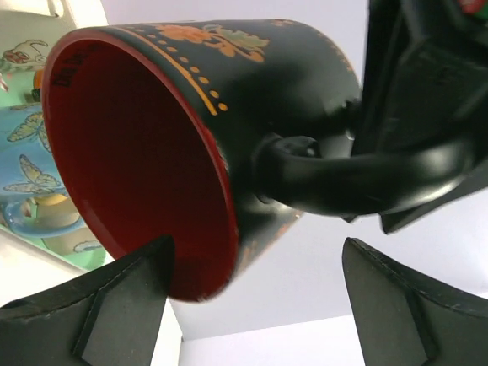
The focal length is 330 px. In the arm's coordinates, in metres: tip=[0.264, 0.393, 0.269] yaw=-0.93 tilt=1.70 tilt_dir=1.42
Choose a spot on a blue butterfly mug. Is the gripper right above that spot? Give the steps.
Blue butterfly mug: pixel (27, 173)
Spot straight below the gripper: (215, 248)
Offset right in the image ≈ -0.067 m
Offset up in the image ≈ 0.146 m
Image right, in the arm's axes = (cos(yaw), sin(yaw)) = (cos(-0.93), sin(-0.93)) = (0.598, -0.802)
Image up, in the arm's axes = (-sin(yaw), cos(yaw)) = (0.802, 0.598)
Move = offset right · image right + offset up · image up = -0.067 · (0.598, -0.802) + 0.146 · (0.802, 0.598) = (0.077, 0.141) m
Goal = tip + move = (0.264, 0.393) + (0.077, 0.141) = (0.341, 0.534) m
Length of the move = √(0.077² + 0.141²) = 0.161 m
Lined up (within 0.02 m)? 0.161 ≥ 0.02, so no
